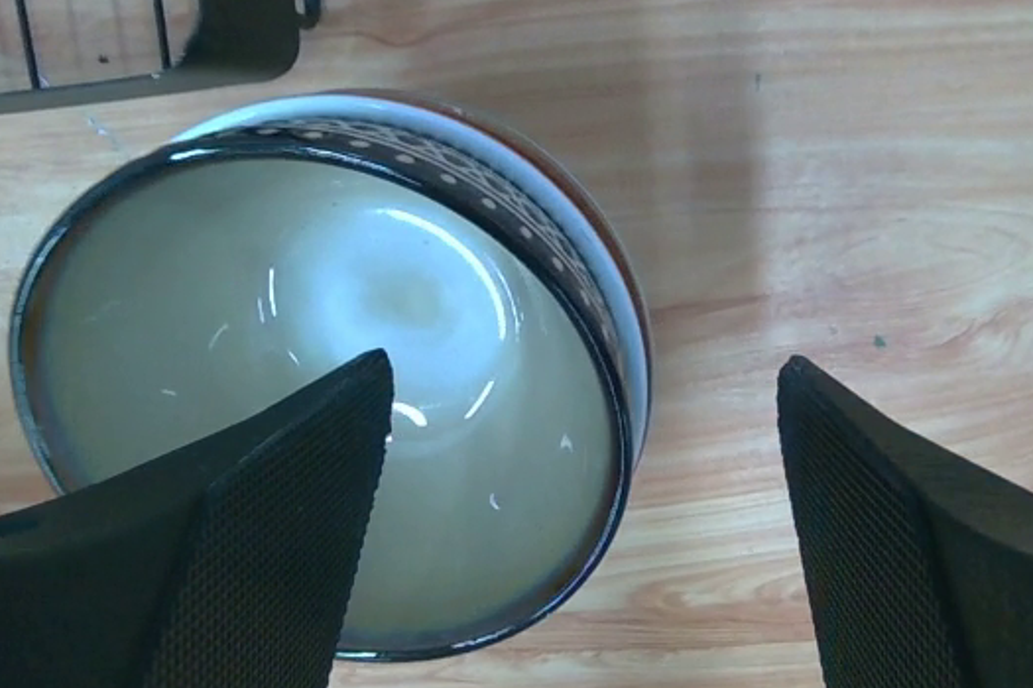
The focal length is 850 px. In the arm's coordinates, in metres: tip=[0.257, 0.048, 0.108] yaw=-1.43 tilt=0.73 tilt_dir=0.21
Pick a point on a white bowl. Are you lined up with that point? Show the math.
White bowl: pixel (626, 325)
Spot straight below the gripper: (582, 371)
Offset right in the image ≈ 0.007 m
Offset up in the image ≈ 0.006 m
Image right, in the arm's axes = (cos(yaw), sin(yaw)) = (cos(-1.43), sin(-1.43)) = (0.140, -0.990)
Image up, in the arm's axes = (-sin(yaw), cos(yaw)) = (0.990, 0.140)
Move = offset right * image right + offset up * image up = 0.007 * (0.140, -0.990) + 0.006 * (0.990, 0.140) = (0.007, -0.006) m
Goal = tip + move = (0.257, 0.048) + (0.007, -0.006) = (0.264, 0.042) m
Distance to move = sqrt(0.007^2 + (-0.006)^2) = 0.009 m
Lined up (within 0.02 m)? 0.009 < 0.02, so yes
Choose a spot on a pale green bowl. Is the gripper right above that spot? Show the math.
Pale green bowl: pixel (321, 325)
Spot straight below the gripper: (582, 371)
Offset right in the image ≈ -0.065 m
Offset up in the image ≈ -0.001 m
Image right, in the arm's axes = (cos(yaw), sin(yaw)) = (cos(-1.43), sin(-1.43)) = (0.140, -0.990)
Image up, in the arm's axes = (-sin(yaw), cos(yaw)) = (0.990, 0.140)
Move = offset right * image right + offset up * image up = -0.065 * (0.140, -0.990) + (-0.001) * (0.990, 0.140) = (-0.010, 0.064) m
Goal = tip + move = (0.257, 0.048) + (-0.010, 0.064) = (0.247, 0.112) m
Distance to move = sqrt((-0.010)^2 + 0.064^2) = 0.065 m
Lined up (within 0.02 m)? 0.065 >= 0.02, so no
